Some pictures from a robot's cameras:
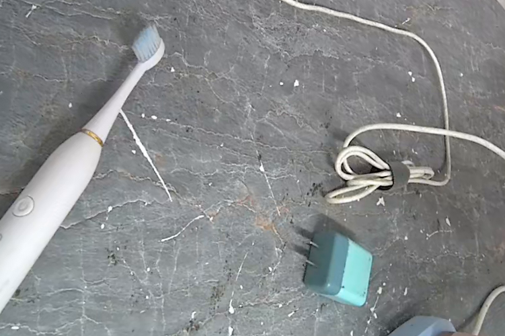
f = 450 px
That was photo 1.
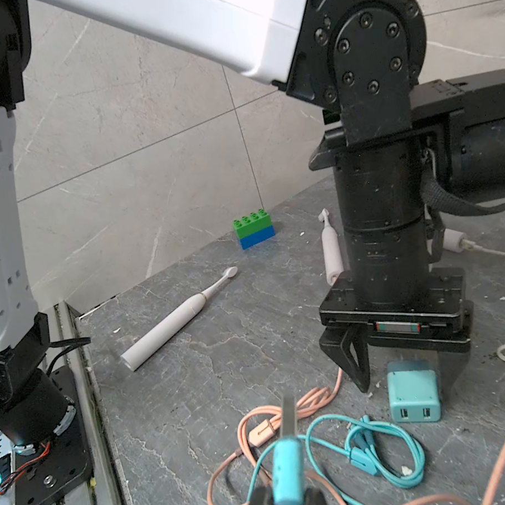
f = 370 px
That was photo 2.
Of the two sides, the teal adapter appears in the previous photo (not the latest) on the right.
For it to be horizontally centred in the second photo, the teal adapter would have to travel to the left.
